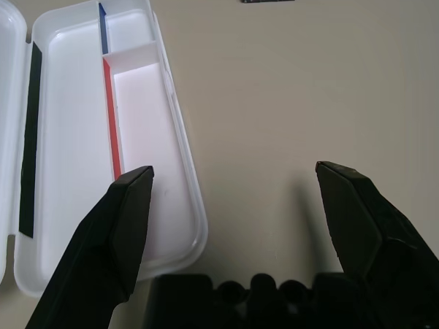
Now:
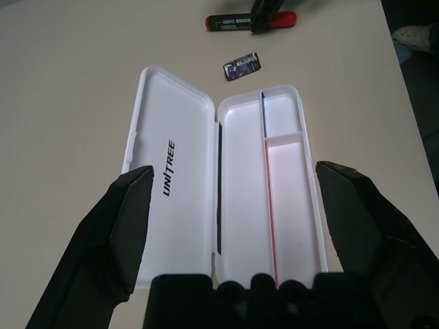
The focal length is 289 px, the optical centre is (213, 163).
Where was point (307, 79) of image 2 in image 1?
[368, 34]
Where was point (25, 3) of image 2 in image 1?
out of view
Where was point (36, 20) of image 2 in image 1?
out of view
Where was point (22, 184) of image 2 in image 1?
out of view
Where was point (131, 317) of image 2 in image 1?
out of view
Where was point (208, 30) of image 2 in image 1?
out of view
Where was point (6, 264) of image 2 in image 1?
out of view
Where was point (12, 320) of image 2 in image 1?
out of view
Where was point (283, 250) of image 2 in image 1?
hidden
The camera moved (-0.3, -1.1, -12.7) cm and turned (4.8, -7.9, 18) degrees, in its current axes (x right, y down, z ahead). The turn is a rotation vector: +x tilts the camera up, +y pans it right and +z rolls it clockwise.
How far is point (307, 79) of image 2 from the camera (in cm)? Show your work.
Same point in image 1: (368, 34)
Lens distortion: small
With the camera's turn undone = (368, 34) rotated by (-4.8, 7.9, -18) degrees = (368, 5)
Shift in y = 5 - 79 = -74 px
Pixels from centre = 5 - 163 = -158 px
Depth = (focal length * move down - pixels from centre * move ahead) / shift = (289 * (-1.1) - (-158) * (-12.7)) / (-74) = (-317.9 - 2006.6) / (-74) = -2324.5 / (-74) = 31.4 cm
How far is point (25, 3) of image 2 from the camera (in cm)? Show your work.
Same point in image 1: out of view, so can't triangulate
Estimated depth: about 69.7 cm
